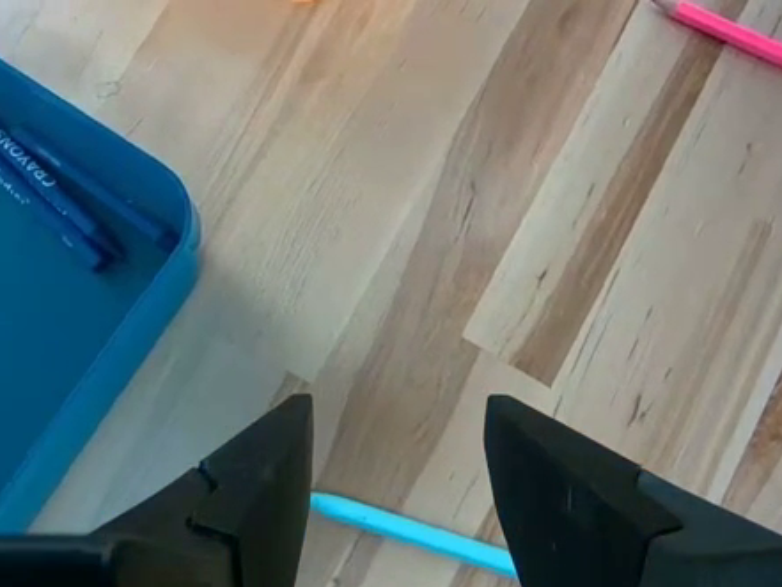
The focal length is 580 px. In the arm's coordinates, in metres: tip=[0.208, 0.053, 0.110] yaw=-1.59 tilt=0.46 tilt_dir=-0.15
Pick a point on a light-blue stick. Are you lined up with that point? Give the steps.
Light-blue stick: pixel (405, 531)
Spot straight below the gripper: (363, 405)
Offset right in the image ≈ 0.016 m
Offset up in the image ≈ -0.051 m
Image right, in the arm's axes = (cos(yaw), sin(yaw)) = (cos(-1.59), sin(-1.59)) = (-0.019, -1.000)
Image up, in the arm's axes = (-sin(yaw), cos(yaw)) = (1.000, -0.019)
Move = offset right · image right + offset up · image up = 0.016 · (-0.019, -1.000) + (-0.051) · (1.000, -0.019) = (-0.051, -0.015) m
New position = tip + move = (0.208, 0.053) + (-0.051, -0.015) = (0.157, 0.038) m
Distance to move = √((-0.051)² + (-0.015)²) = 0.053 m
Lined up (within 0.02 m)? 0.053 ≥ 0.02, so no
